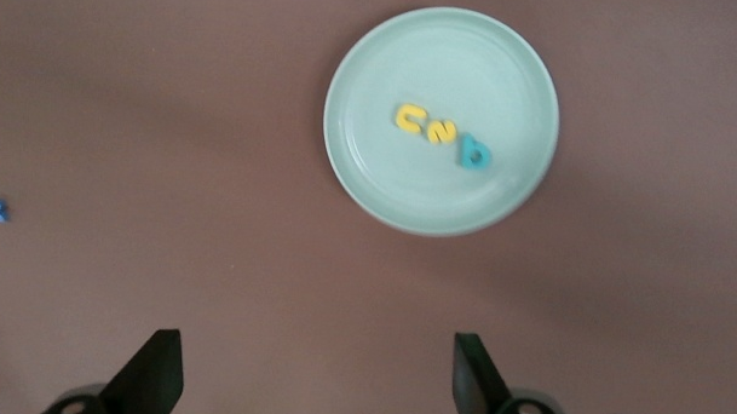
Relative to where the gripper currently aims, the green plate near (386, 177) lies 4.5 centimeters right and 2.3 centimeters up.
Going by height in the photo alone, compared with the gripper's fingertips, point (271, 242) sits higher.
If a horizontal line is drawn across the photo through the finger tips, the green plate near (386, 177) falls above it.
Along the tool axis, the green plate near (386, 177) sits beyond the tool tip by 28.4 centimeters.
